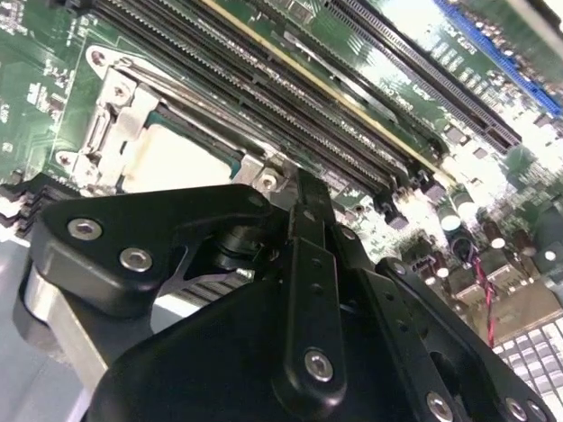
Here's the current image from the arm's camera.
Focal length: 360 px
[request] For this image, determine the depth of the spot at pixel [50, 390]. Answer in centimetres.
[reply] 16.5
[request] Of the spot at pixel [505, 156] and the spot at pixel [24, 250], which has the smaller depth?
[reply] spot at pixel [505, 156]
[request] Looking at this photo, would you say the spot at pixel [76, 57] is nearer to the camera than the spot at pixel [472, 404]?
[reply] no
